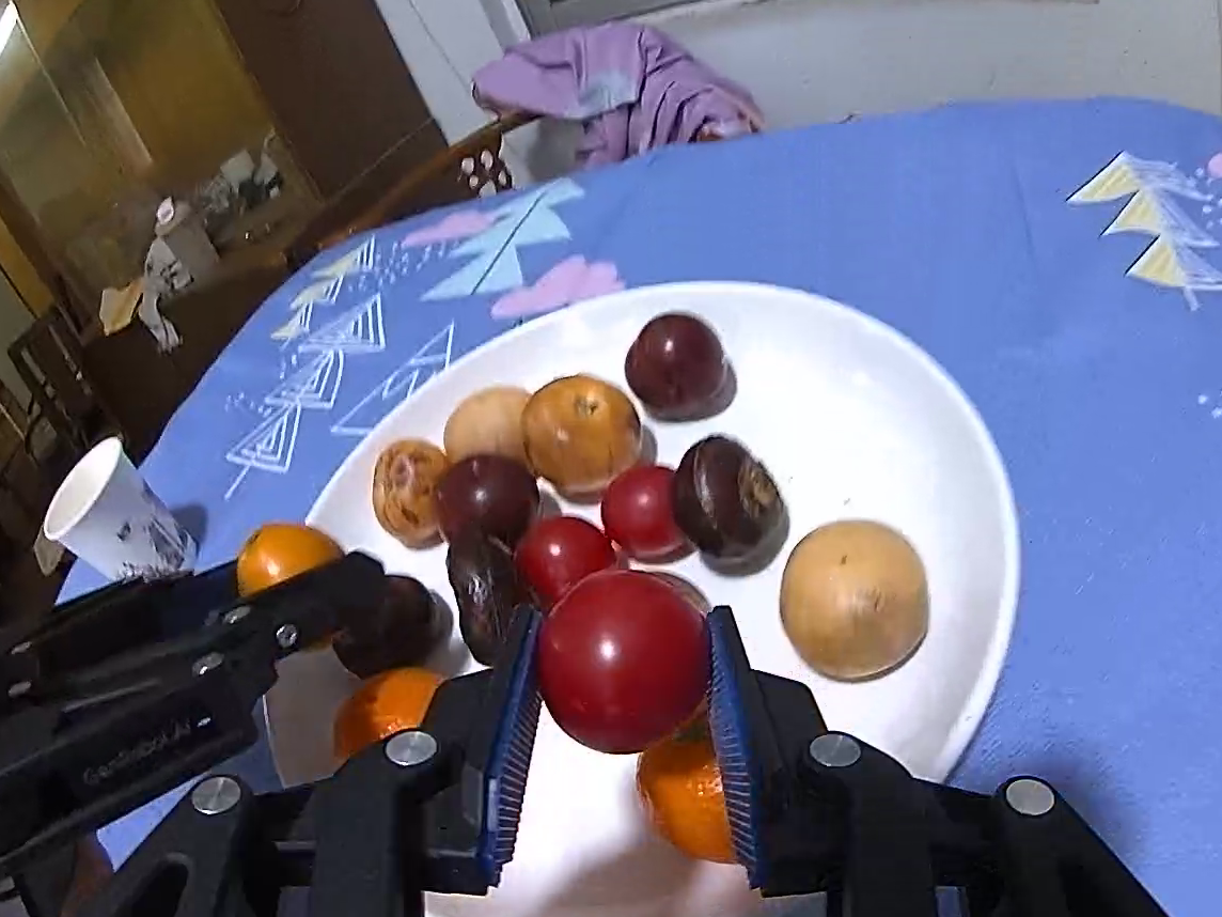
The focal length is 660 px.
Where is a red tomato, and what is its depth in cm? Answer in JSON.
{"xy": [622, 659], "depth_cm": 10.1}
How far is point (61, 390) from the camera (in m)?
1.394
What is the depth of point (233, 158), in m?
1.321
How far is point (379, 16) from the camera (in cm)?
108.7
